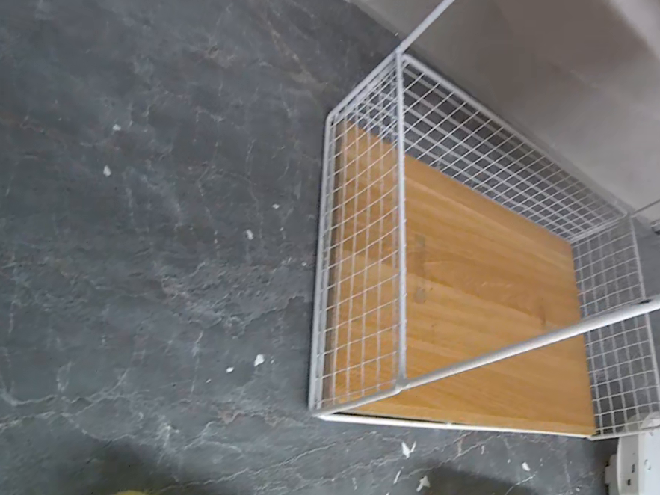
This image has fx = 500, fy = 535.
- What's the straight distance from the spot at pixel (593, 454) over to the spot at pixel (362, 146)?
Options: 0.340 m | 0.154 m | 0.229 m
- 0.340 m
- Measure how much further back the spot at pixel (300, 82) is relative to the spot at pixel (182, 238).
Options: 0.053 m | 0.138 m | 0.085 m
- 0.085 m
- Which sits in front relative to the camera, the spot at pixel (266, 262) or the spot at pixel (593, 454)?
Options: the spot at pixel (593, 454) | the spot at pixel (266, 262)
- the spot at pixel (266, 262)
